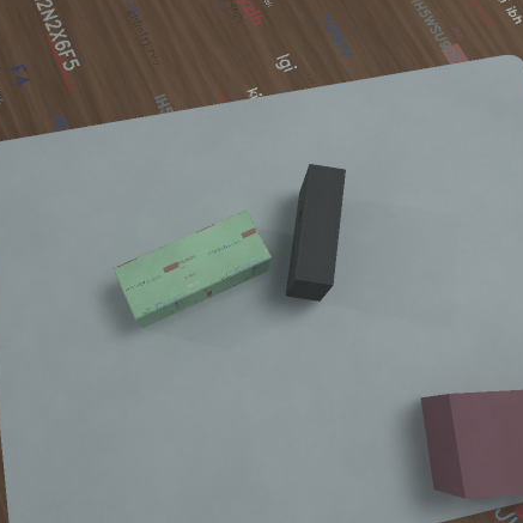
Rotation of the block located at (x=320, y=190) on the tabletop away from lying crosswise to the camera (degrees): 82
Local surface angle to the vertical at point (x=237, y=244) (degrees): 90
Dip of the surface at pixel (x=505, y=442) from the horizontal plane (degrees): 0
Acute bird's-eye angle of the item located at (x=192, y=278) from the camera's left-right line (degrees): 26
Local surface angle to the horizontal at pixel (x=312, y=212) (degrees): 0
